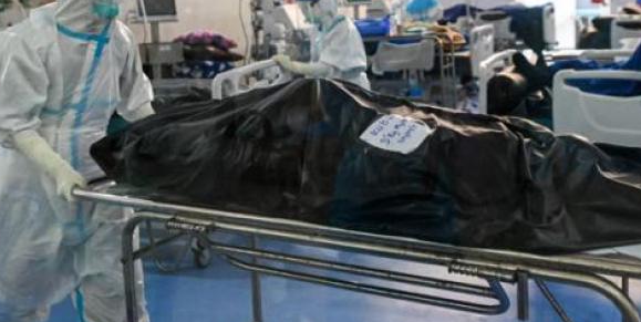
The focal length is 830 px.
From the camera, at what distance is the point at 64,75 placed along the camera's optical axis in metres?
2.53

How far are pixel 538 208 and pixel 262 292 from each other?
7.81ft

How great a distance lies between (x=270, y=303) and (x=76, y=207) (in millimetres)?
1327

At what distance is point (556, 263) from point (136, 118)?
1.68 meters

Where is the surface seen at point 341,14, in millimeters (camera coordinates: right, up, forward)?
(135, 930, 5258)

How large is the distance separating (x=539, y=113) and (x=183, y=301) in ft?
6.15

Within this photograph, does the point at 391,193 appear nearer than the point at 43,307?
Yes

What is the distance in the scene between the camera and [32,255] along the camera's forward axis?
8.38 feet

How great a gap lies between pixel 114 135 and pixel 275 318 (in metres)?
1.54

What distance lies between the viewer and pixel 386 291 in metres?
1.86

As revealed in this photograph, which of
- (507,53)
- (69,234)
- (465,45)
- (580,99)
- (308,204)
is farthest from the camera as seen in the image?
(465,45)

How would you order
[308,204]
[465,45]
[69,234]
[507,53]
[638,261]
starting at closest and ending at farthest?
[638,261]
[308,204]
[69,234]
[507,53]
[465,45]

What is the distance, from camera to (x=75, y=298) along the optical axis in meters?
2.71

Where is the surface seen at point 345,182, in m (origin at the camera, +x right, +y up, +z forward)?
(0.05, -0.04, 1.72)

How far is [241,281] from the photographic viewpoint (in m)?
3.95

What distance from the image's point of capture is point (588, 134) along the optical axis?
134 inches

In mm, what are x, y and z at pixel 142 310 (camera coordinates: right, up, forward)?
(-565, -475, 2671)

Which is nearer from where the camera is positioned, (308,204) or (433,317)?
(308,204)

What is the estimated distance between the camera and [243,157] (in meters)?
1.91

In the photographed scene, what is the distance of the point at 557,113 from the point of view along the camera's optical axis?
345 centimetres

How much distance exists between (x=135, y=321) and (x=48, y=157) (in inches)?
20.3

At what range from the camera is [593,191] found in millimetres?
1574

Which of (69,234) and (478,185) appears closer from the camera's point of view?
(478,185)
